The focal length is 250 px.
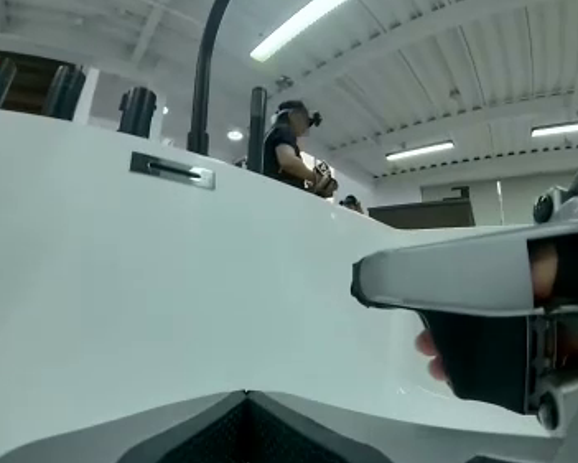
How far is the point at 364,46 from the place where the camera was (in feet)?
4.289

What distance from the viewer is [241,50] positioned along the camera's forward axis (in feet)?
4.301

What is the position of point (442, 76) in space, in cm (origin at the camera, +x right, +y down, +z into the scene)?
(104.1, -105.0, 146.3)

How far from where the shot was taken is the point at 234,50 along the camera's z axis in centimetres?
130.7

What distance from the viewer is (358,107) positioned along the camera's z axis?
1897 millimetres

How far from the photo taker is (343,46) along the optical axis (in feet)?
4.308

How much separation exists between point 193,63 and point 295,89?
2.330ft

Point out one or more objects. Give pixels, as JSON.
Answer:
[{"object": "tall dark faucet", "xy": [205, 74]}, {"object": "overflow plate", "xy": [173, 170]}]

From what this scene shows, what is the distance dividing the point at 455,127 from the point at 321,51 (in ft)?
4.342

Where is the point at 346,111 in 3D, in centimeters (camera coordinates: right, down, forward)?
(47.4, -96.9, 194.5)

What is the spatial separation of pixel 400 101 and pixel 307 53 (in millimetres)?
841

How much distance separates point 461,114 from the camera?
1.839 metres

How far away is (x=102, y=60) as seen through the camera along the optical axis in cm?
115.4

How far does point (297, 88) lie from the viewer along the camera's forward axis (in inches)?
66.07
